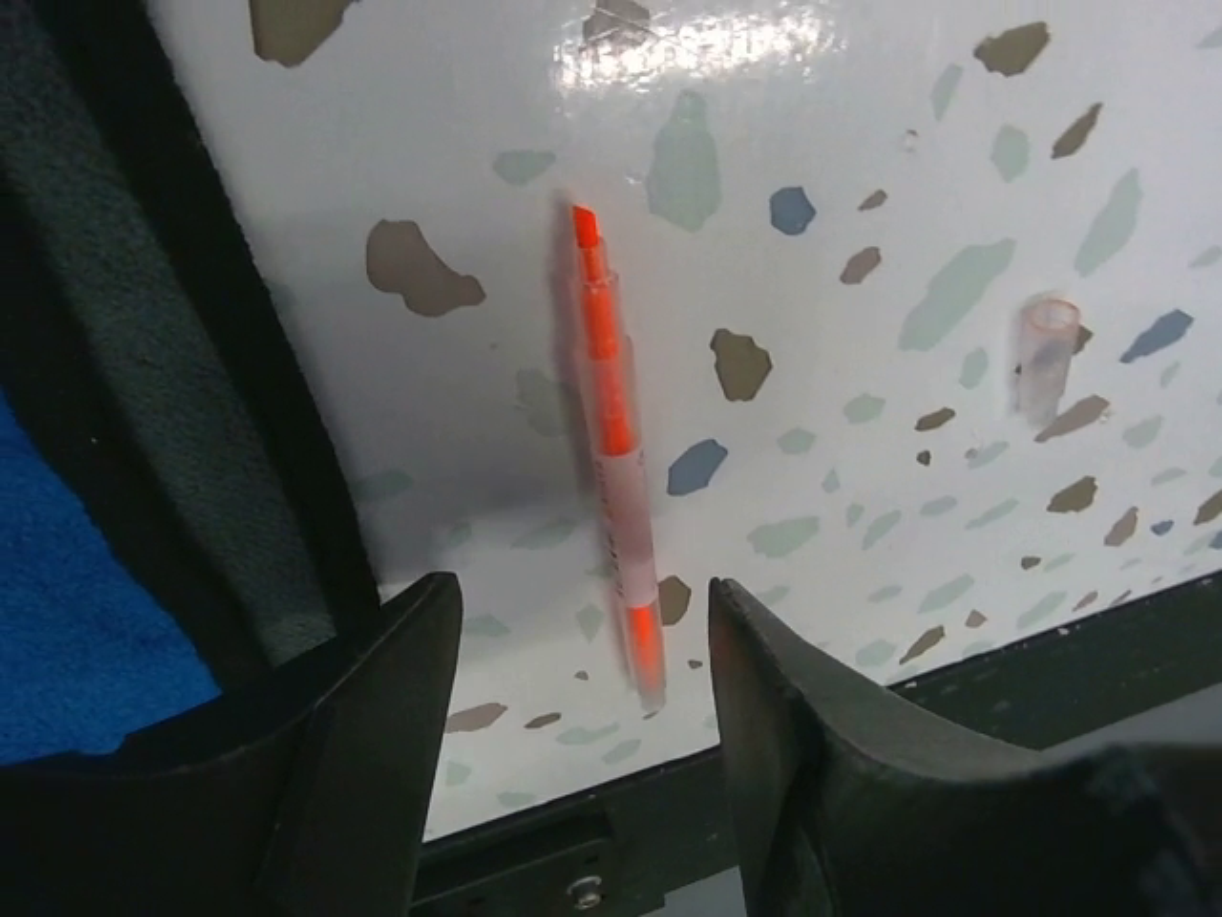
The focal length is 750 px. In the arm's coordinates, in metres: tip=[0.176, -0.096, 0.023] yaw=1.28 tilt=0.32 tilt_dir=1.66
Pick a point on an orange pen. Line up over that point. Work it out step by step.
Orange pen: at (608, 386)
Where the gripper would land: (562, 531)
Offset right in the picture ≈ 0.009 m
Offset up in the picture ≈ 0.040 m
Picture right, in the arm's axes = (cos(yaw), sin(yaw)) = (cos(1.28), sin(1.28)) = (0.287, 0.958)
Picture up, in the arm's axes = (-sin(yaw), cos(yaw)) = (-0.958, 0.287)
Move = offset right × picture right + offset up × picture up = 0.009 × (0.287, 0.958) + 0.040 × (-0.958, 0.287) = (-0.036, 0.020) m
New position = tip + move = (0.176, -0.096) + (-0.036, 0.020) = (0.140, -0.076) m
Length of the move = √((-0.036)² + 0.020²) = 0.041 m
Lined up before the move (within 0.02 m)? 0.041 ≥ 0.02, so no
